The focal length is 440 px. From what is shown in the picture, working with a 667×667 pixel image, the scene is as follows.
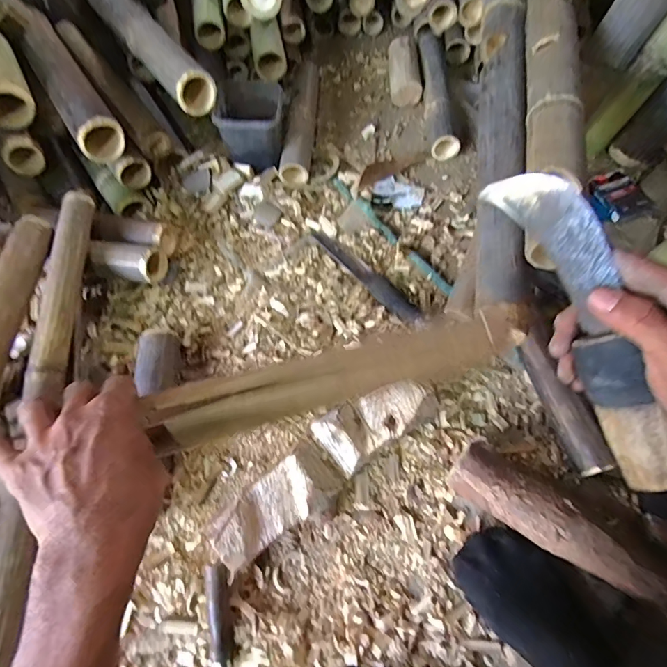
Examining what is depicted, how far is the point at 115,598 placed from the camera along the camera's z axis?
248mm

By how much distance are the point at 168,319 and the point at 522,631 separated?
0.611 metres

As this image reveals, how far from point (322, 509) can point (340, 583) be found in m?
0.089

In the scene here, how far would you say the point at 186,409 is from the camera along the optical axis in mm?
349

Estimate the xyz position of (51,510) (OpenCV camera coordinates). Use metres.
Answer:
(-0.170, 0.107, 0.267)

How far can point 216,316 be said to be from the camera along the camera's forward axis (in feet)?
2.307

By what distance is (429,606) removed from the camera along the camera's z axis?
0.516 metres

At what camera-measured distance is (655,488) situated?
30.5 centimetres

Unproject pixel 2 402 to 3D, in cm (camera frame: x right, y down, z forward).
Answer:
(-47.9, 9.9, 64.1)

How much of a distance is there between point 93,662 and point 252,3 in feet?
3.041

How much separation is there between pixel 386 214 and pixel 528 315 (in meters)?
0.373

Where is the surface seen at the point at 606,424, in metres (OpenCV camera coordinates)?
(0.196, 0.065, 0.318)

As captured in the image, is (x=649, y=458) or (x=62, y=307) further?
(x=62, y=307)

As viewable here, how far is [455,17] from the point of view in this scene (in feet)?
2.647

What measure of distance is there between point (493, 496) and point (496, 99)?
0.493 metres

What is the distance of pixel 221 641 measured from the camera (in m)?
0.498

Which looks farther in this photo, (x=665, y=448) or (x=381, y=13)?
(x=381, y=13)

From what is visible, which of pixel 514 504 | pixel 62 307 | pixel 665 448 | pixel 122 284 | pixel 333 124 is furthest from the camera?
pixel 333 124

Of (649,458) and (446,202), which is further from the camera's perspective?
(446,202)

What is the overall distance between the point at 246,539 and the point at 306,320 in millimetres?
312

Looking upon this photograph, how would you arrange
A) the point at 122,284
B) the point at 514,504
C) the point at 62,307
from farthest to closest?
the point at 122,284 > the point at 62,307 > the point at 514,504

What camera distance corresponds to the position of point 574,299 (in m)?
0.318

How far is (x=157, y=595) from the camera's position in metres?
0.531
